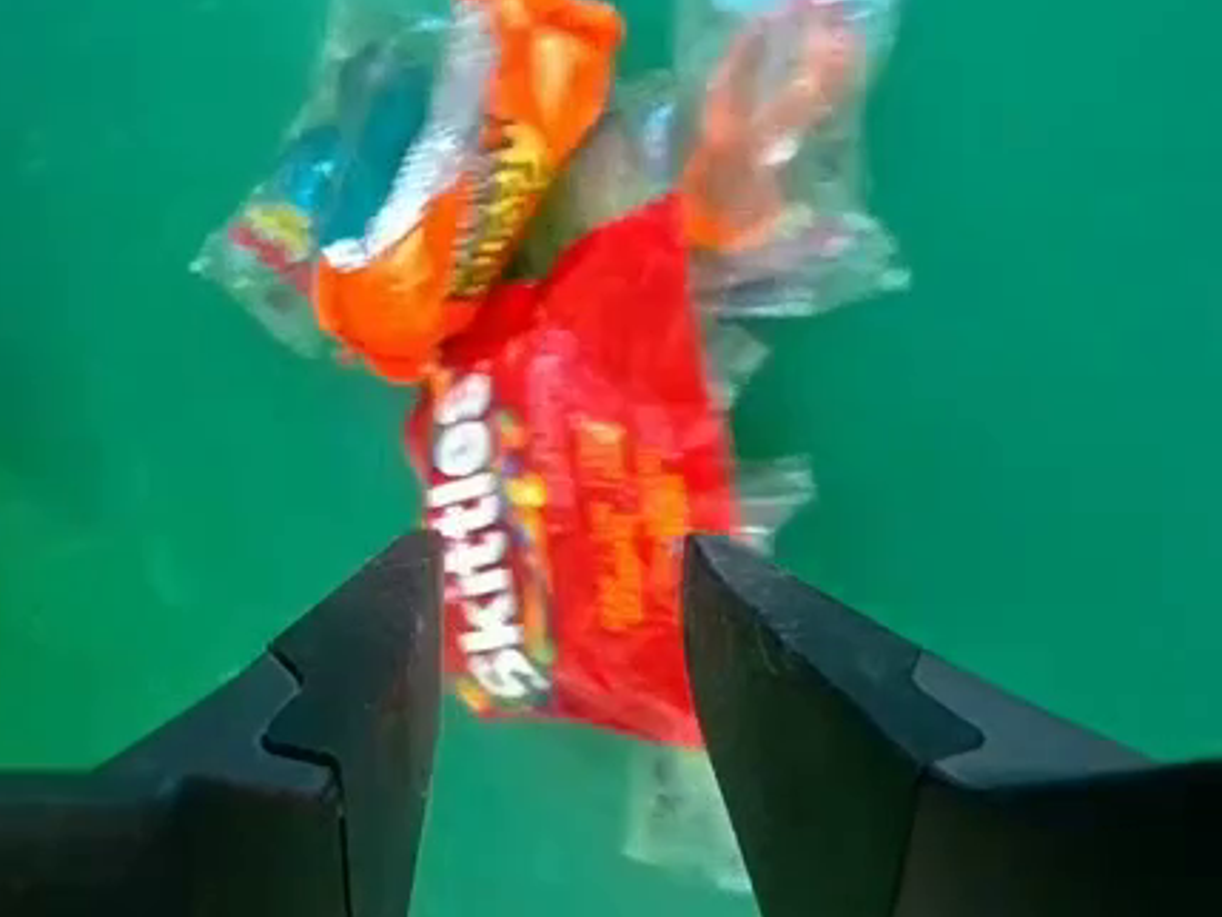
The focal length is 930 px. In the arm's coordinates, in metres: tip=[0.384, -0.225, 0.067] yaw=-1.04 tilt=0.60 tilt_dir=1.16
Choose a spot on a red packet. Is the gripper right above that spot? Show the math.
Red packet: at (568, 437)
Where the gripper would land: (656, 574)
Gap right in the image: about -0.015 m
Gap up in the image: about 0.022 m
Image right, in the arm's axes = (cos(yaw), sin(yaw)) = (cos(-1.04), sin(-1.04)) = (0.506, -0.862)
Image up, in the arm's axes = (-sin(yaw), cos(yaw)) = (0.862, 0.506)
Move = gap right * image right + gap up * image up = -0.015 * (0.506, -0.862) + 0.022 * (0.862, 0.506) = (0.011, 0.024) m
Goal = tip + move = (0.384, -0.225) + (0.011, 0.024) = (0.395, -0.201) m
Distance to move = sqrt(0.011^2 + 0.024^2) = 0.026 m
Lined up (within 0.02 m)? 0.026 >= 0.02, so no
